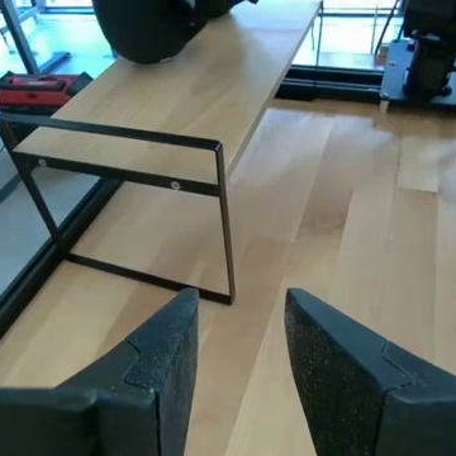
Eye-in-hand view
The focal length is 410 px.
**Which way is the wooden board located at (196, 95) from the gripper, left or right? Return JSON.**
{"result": "left"}

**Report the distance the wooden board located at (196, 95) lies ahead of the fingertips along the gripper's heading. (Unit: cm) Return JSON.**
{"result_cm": 32.0}

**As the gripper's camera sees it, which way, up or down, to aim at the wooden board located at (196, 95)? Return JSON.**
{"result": "up"}

